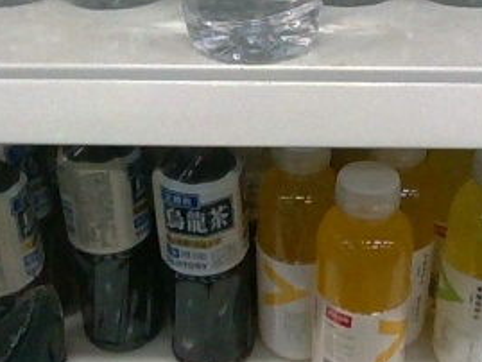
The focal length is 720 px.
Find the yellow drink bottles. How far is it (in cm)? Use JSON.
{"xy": [362, 291], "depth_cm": 45.5}
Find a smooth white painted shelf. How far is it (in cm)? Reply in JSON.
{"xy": [292, 85], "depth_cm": 30.8}
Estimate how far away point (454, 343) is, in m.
0.523
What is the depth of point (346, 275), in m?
0.454
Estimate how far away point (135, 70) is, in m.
0.317
